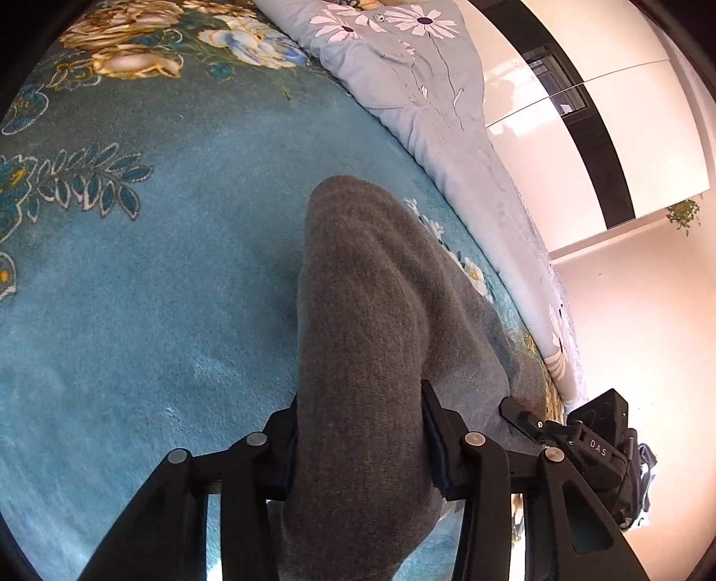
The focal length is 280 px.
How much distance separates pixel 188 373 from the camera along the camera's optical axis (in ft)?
0.40

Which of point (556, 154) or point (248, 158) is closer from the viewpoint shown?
point (248, 158)

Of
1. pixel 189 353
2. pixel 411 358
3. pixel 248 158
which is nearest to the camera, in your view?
pixel 411 358

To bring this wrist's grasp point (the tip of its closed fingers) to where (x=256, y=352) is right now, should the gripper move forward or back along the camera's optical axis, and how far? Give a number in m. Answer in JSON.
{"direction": "forward", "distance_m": 0.022}

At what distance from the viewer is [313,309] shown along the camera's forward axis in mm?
100

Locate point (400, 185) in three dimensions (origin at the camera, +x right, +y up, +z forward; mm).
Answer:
(53, 179, 351)

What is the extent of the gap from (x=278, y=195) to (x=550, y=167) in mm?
1902

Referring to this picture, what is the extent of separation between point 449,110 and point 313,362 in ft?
3.04

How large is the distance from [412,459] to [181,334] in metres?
0.13

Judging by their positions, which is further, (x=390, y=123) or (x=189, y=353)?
(x=390, y=123)

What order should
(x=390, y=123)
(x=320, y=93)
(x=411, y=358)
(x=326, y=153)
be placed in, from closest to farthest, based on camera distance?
(x=411, y=358)
(x=326, y=153)
(x=320, y=93)
(x=390, y=123)

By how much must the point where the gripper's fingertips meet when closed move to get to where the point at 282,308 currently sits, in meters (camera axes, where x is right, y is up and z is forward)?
(-0.052, 0.038, 0.043)

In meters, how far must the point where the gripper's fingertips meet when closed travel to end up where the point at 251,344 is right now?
0.07

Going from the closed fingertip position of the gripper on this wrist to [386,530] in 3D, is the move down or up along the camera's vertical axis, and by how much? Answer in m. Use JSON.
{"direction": "down", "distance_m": 0.032}

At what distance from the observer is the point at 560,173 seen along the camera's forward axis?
1287 mm

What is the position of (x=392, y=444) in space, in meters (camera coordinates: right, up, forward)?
(0.009, -0.041, 0.080)

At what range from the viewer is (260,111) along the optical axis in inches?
8.19

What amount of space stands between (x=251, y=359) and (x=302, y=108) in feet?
0.95

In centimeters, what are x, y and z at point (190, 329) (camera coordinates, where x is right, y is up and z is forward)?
(-9.3, -0.8, 12.8)

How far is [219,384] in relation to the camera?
13.1 centimetres

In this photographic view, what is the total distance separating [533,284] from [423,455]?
66.1 centimetres

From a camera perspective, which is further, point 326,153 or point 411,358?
point 326,153

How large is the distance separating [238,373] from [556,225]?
2.17m

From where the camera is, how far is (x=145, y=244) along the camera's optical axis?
117mm

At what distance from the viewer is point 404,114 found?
1.156 feet

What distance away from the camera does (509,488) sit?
2.17 inches

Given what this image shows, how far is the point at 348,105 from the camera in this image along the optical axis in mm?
330
